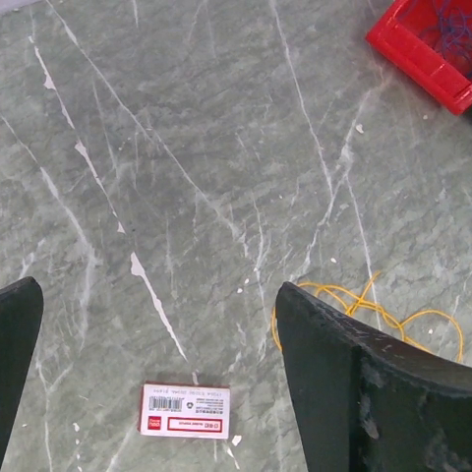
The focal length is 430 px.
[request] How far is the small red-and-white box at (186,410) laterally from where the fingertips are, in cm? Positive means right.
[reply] 1.5
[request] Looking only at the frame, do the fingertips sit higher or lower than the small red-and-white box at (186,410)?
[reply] higher
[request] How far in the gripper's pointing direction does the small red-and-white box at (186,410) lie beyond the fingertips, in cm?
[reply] 2.4
